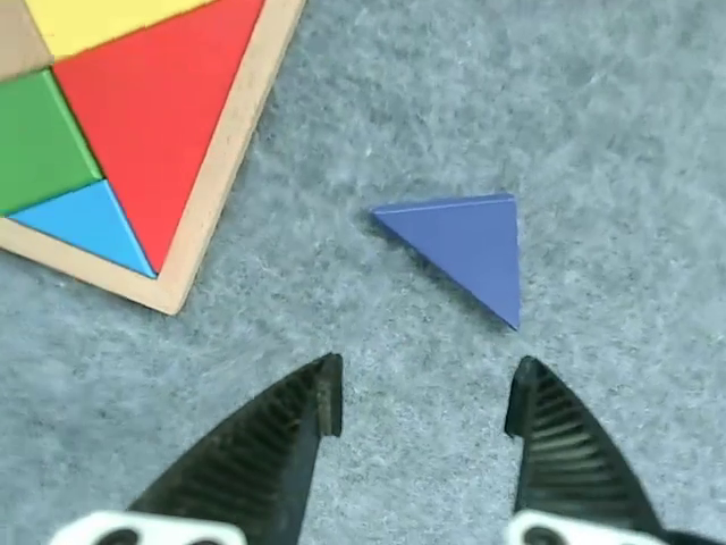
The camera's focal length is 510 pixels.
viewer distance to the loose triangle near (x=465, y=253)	17.3cm
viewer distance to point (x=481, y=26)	16.2cm
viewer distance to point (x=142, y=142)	15.6cm
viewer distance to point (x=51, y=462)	19.1cm
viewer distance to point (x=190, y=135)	15.6cm
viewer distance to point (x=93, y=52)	15.0cm
